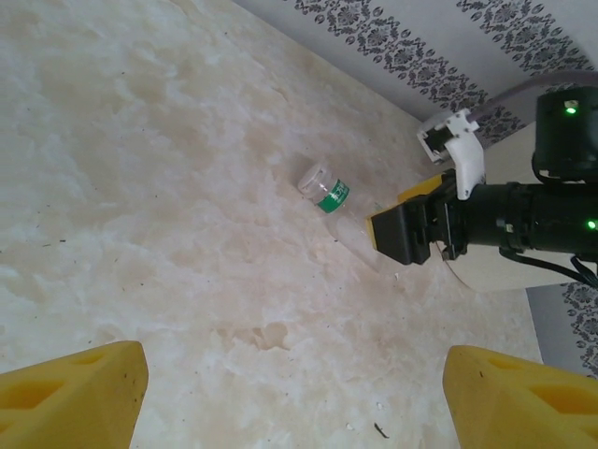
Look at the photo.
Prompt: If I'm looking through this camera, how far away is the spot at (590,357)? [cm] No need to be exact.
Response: 67

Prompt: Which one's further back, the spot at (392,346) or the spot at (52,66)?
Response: spot at (392,346)

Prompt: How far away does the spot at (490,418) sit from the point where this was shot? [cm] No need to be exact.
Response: 7

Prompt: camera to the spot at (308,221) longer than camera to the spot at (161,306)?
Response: yes

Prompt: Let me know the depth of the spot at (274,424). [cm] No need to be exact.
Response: 33

